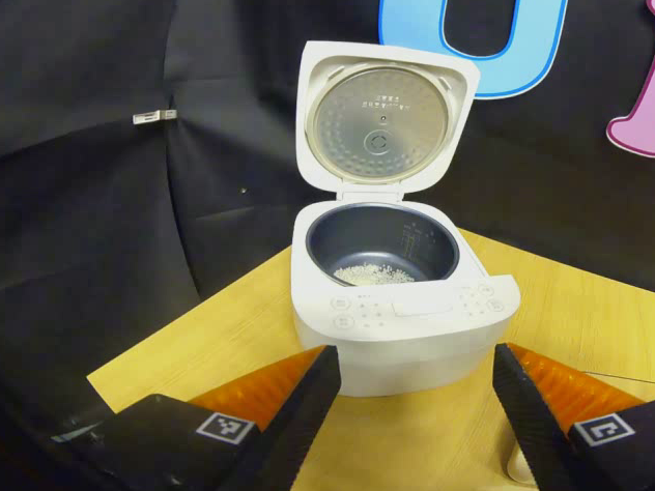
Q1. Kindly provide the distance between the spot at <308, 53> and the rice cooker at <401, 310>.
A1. 0.346 m.

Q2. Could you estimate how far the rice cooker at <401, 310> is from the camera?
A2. 0.292 m.

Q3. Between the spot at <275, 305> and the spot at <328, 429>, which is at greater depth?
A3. The spot at <275, 305>.

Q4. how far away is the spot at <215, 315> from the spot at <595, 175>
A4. 0.669 m.

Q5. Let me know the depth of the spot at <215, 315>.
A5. 0.508 m.

